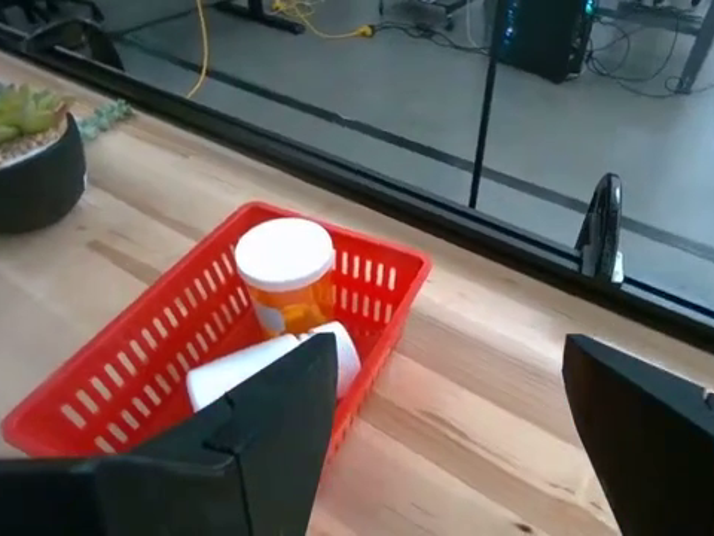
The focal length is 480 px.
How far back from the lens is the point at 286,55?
2727 mm

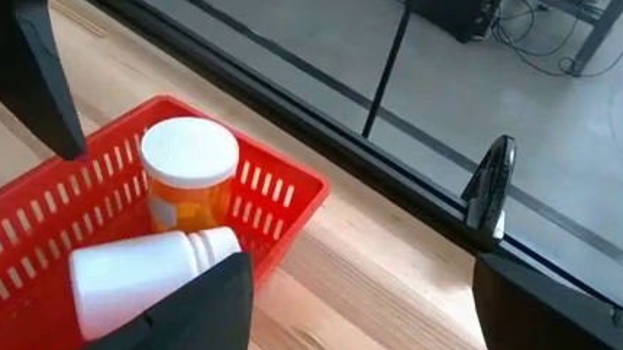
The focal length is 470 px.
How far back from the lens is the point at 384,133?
1839 mm

